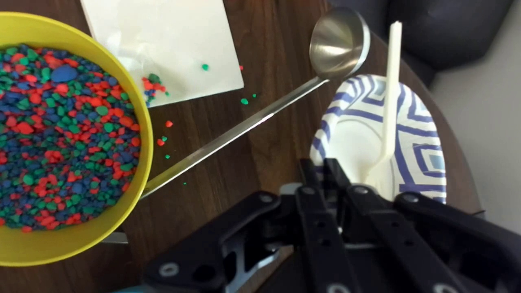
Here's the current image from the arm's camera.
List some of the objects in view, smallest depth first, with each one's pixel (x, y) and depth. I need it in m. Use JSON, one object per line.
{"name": "yellow bowl", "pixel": [17, 248], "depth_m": 0.225}
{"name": "blue stone", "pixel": [64, 73], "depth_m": 0.230}
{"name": "blue stone", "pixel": [76, 188], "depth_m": 0.239}
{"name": "colored gravel", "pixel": [70, 141], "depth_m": 0.245}
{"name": "metal ladle", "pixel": [340, 43], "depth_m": 0.280}
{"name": "white napkin", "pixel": [189, 44], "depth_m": 0.284}
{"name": "black chair", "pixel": [438, 35], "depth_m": 0.867}

